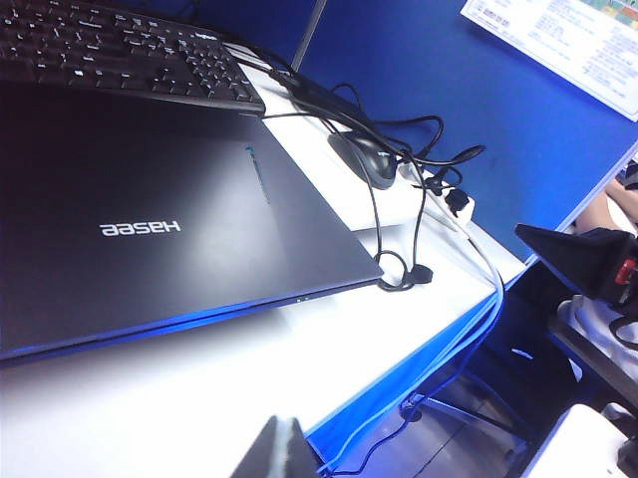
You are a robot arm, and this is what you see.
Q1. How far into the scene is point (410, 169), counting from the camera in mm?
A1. ~680mm

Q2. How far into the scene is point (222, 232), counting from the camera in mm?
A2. ~319mm

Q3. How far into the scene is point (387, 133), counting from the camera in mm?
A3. ~826mm

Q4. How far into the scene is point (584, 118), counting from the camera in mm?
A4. ~619mm

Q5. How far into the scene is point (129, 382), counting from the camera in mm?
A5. ~291mm

